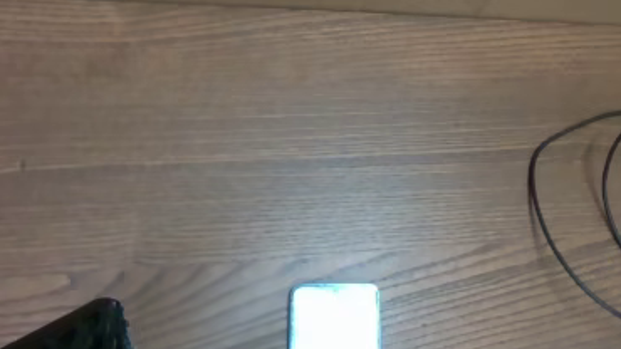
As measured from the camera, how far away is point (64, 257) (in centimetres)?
47.1

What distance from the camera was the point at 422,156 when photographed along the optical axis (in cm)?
53.4

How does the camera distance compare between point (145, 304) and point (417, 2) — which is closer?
point (145, 304)

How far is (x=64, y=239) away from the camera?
1.560ft

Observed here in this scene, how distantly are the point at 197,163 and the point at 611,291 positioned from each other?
1.379 ft

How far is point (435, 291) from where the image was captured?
1.630 feet

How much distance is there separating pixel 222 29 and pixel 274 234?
0.21 m

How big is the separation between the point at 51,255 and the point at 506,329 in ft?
1.29

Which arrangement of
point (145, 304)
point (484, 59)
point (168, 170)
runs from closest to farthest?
point (145, 304) < point (168, 170) < point (484, 59)

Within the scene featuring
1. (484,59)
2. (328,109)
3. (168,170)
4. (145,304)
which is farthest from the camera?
(484,59)

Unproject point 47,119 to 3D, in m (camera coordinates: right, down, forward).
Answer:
(-0.221, -0.048, 0.502)

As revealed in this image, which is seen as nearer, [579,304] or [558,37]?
[579,304]

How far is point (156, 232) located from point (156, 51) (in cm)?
17.2

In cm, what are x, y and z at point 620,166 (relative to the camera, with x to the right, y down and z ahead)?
(34.2, -0.7, 56.1)

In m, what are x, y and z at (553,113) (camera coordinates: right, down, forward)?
(0.268, -0.067, 0.570)

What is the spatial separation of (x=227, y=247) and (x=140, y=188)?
9.0 cm

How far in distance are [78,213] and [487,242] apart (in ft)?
1.19

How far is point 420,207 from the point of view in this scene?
0.52m

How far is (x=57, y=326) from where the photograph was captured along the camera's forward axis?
0.09 meters

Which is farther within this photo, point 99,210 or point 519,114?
point 519,114

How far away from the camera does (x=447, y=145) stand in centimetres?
54.1

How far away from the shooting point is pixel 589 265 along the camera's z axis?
1.712 feet

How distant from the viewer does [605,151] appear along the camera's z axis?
1.850 ft
